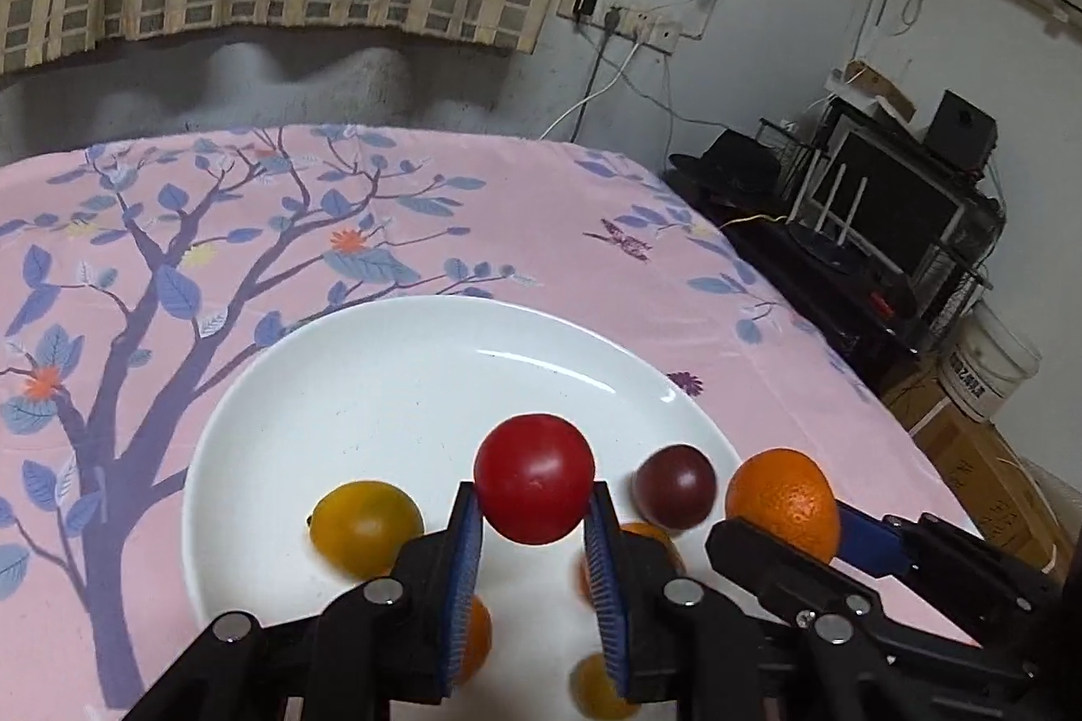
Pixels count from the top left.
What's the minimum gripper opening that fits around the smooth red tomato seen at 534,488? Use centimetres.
2.8
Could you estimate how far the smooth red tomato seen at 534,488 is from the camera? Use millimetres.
107
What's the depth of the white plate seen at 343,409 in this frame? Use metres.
0.222
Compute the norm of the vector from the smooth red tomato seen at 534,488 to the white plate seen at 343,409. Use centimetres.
14.5
